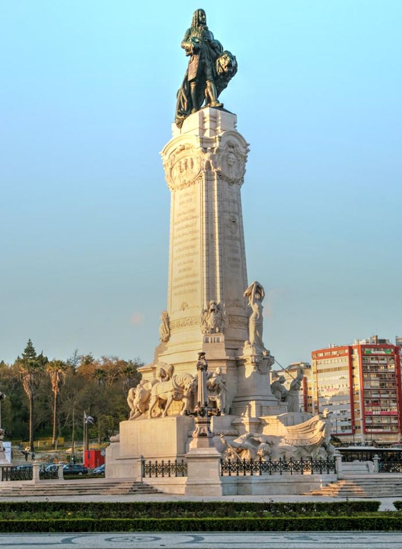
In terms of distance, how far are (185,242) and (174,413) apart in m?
8.75

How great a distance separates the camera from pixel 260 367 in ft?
119

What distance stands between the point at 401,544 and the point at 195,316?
2347 centimetres

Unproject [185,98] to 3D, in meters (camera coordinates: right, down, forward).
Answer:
(-0.81, -9.46, 42.58)

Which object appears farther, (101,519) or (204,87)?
(204,87)

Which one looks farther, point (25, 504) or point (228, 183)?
point (228, 183)

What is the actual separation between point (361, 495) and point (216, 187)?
17.3 metres

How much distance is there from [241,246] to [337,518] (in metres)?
22.7

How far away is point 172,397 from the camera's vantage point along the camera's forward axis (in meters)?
35.5

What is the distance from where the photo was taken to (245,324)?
3837cm

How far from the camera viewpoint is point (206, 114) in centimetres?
4063

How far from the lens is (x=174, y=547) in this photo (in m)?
14.9

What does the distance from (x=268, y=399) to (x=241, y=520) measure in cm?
1795

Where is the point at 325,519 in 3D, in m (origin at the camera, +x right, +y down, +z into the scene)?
(2.84, 5.57, 17.89)

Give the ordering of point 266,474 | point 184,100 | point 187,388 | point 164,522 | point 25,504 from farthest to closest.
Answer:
point 184,100 > point 187,388 > point 266,474 > point 25,504 > point 164,522

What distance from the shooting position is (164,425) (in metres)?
34.9

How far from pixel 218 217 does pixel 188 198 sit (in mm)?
2132

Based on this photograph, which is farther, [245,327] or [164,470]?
[245,327]

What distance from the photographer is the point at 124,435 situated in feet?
123

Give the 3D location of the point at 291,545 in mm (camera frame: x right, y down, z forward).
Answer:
(1724, 5162, 14958)

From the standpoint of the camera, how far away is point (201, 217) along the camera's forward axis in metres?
38.9

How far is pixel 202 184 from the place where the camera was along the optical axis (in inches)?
1551

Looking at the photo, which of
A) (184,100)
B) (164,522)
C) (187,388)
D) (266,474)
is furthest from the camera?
(184,100)
